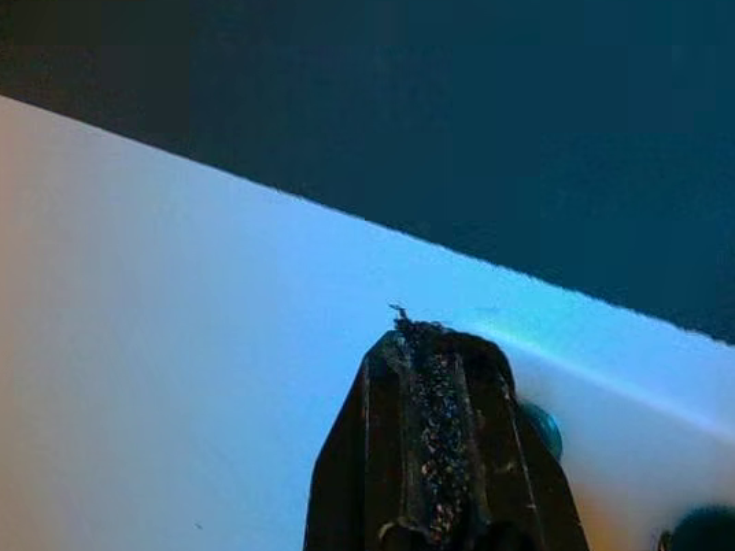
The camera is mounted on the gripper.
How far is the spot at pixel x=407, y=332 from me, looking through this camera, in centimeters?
Maybe 9.8 cm.

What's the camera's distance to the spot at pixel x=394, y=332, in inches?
About 3.9 in.

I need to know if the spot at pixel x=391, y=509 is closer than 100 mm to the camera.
Yep

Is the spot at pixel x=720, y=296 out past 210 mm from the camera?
Nope

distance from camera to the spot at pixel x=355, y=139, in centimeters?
The depth is 16.4 cm.

